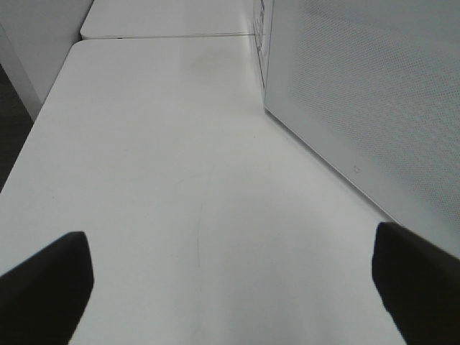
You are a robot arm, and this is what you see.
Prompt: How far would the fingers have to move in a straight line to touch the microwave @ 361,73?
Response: Distance is 29.0 centimeters.

